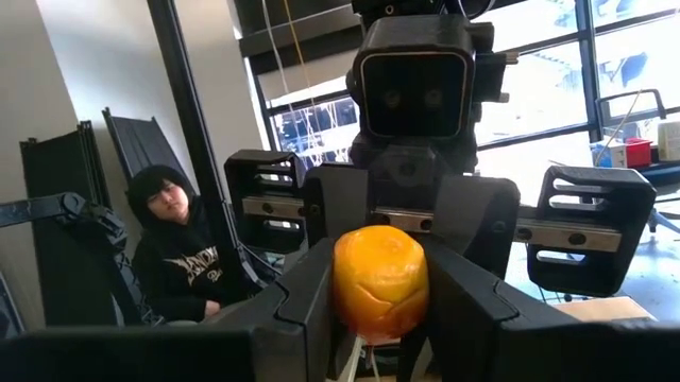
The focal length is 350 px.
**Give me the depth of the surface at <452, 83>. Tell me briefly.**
Seen from the camera, the surface at <452, 83> lies at a depth of 0.142 metres.

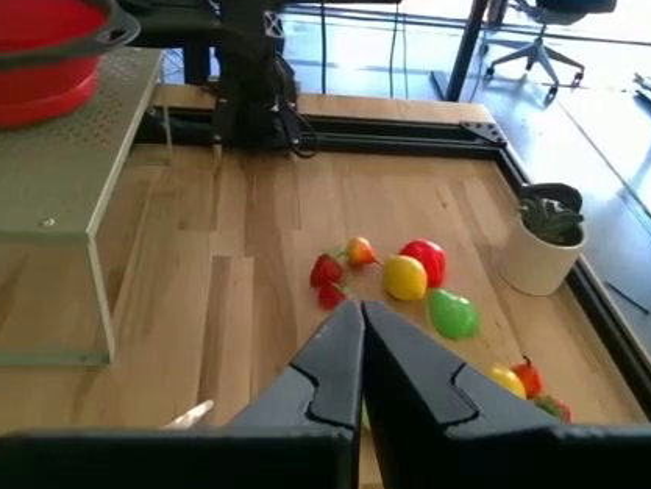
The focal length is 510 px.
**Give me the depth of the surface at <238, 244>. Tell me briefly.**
Seen from the camera, the surface at <238, 244> lies at a depth of 0.572 metres.

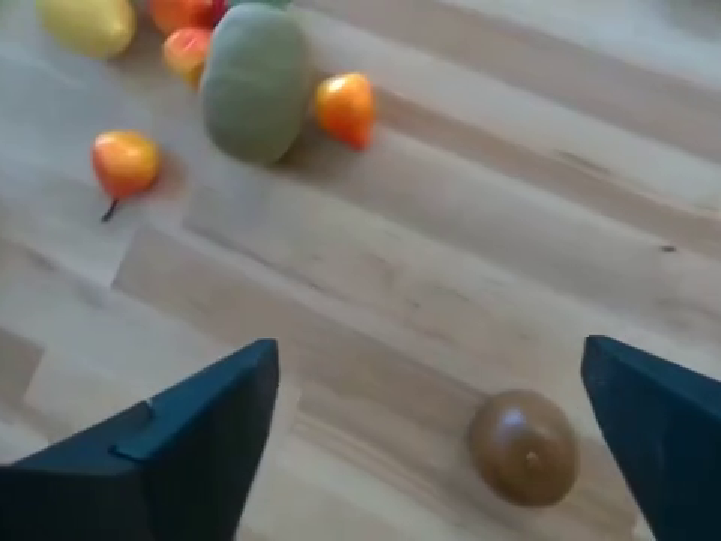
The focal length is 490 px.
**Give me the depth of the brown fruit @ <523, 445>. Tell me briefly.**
Seen from the camera, the brown fruit @ <523, 445> lies at a depth of 0.199 metres.

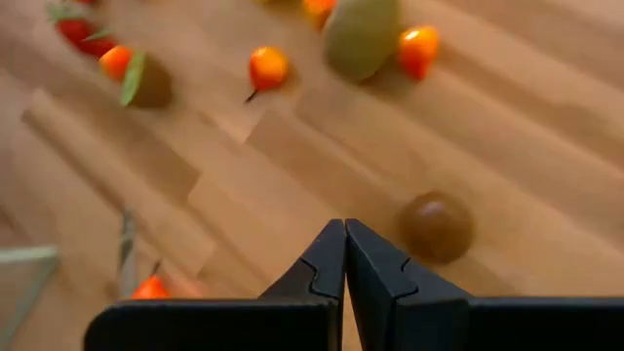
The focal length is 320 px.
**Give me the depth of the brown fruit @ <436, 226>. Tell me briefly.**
Seen from the camera, the brown fruit @ <436, 226> lies at a depth of 0.221 metres.

